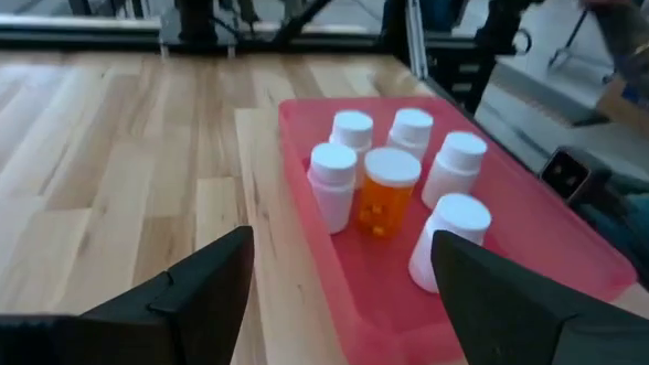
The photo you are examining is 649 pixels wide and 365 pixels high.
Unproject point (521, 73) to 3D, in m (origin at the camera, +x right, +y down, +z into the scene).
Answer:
(1.899, -1.054, 3.482)

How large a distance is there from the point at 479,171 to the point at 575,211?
134mm

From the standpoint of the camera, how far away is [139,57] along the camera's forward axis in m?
0.57

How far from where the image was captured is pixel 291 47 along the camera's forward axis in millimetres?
650

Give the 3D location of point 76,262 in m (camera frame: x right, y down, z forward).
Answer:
(-0.185, 0.060, 0.260)

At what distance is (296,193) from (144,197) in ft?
0.46

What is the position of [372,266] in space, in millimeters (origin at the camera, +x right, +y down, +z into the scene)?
(39, 68, 290)

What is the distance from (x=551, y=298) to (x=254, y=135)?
386 millimetres

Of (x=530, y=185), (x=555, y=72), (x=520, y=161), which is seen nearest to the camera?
(x=530, y=185)

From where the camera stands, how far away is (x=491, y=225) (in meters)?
0.34

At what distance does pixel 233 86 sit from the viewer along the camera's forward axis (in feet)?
1.71

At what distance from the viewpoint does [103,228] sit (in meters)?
0.29

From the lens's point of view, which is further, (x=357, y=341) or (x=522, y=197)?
(x=522, y=197)

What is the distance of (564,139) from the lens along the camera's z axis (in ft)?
8.26

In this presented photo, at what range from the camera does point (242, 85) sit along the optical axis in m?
0.53

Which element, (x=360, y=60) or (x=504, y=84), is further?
(x=504, y=84)

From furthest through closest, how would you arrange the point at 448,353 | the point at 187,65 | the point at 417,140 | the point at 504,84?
the point at 504,84
the point at 187,65
the point at 417,140
the point at 448,353

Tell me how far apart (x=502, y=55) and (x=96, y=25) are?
797mm

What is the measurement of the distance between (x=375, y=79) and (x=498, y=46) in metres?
0.35

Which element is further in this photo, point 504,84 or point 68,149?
point 504,84

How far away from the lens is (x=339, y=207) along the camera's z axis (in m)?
0.29

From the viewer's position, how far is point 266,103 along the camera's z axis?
490 mm

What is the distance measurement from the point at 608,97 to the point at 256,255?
355.7 centimetres
